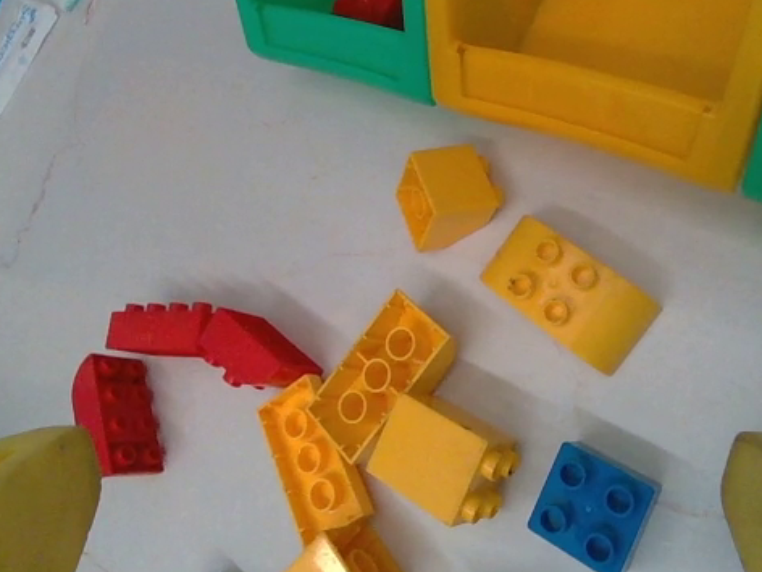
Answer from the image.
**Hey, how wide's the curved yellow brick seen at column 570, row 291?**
Best guess: 1.2 inches.

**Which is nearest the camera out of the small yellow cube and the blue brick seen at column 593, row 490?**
Pretty sure it's the blue brick.

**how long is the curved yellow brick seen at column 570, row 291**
I make the curved yellow brick seen at column 570, row 291 about 2.3 inches.

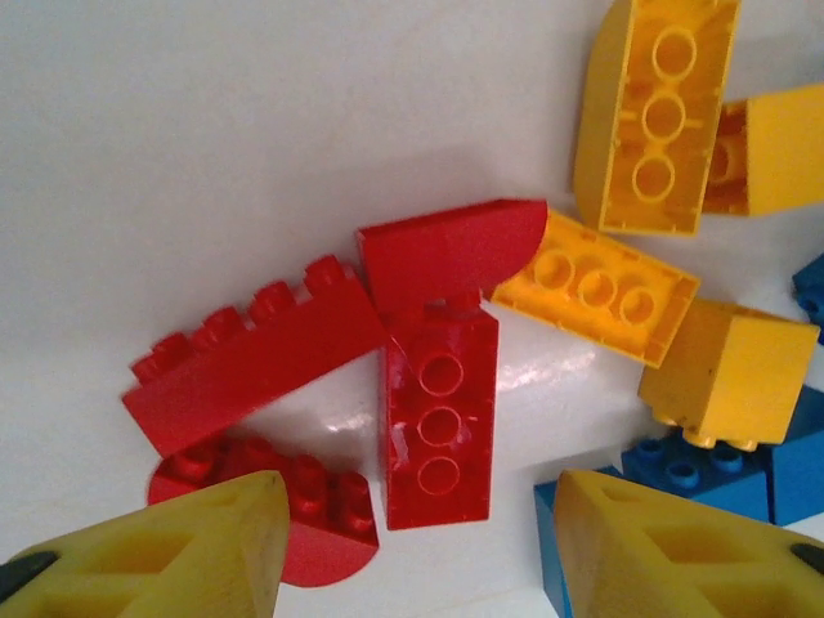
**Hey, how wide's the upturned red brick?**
Best guess: 1.3 inches.

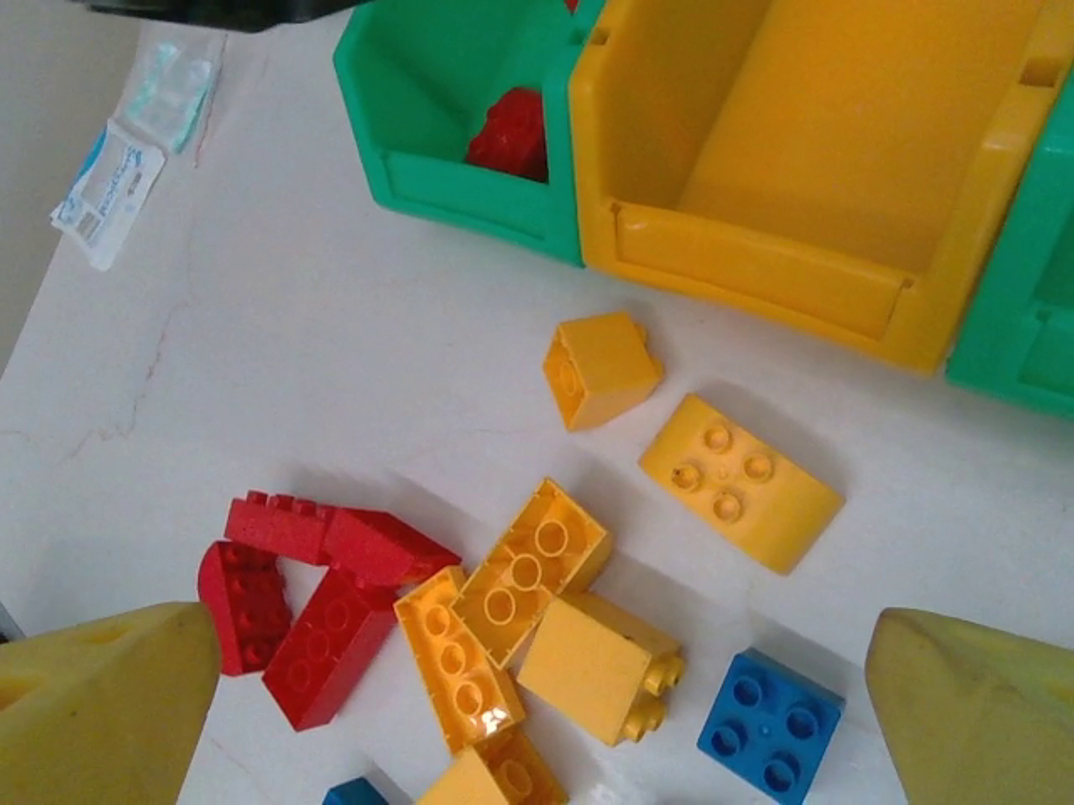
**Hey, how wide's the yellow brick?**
Best guess: 1.2 inches.

